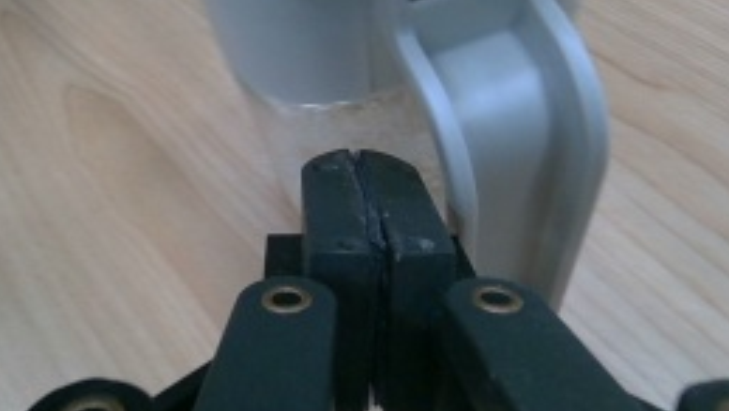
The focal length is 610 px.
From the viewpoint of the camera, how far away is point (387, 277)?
79 mm

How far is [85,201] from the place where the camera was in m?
0.187

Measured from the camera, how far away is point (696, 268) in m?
0.160

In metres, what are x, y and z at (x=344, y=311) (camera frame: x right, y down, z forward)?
(-0.003, 0.013, 0.079)

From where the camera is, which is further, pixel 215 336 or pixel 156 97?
pixel 156 97

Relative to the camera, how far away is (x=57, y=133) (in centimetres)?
20.1

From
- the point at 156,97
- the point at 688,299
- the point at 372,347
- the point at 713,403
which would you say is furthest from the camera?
the point at 156,97

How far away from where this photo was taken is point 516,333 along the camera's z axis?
6.8cm

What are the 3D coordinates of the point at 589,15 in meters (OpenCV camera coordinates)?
(0.071, -0.061, 0.199)

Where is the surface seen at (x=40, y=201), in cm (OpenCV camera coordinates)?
(-10.5, -0.1, 18.9)

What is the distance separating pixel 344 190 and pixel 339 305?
0.020 metres

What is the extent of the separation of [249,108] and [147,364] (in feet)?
0.280

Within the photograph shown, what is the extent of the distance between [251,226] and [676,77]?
0.432ft

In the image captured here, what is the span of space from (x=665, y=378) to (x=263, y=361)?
0.120m

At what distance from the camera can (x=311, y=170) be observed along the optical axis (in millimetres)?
97

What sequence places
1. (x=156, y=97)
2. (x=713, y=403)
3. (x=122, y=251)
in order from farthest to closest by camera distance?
(x=156, y=97) > (x=122, y=251) > (x=713, y=403)

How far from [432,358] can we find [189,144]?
13.7 cm

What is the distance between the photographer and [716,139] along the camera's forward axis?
17.5 cm

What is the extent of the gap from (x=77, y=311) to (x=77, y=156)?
2.16 inches

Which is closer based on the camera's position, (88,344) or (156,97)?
(88,344)

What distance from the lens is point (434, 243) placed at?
7.9 cm

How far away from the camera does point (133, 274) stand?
17.4 centimetres
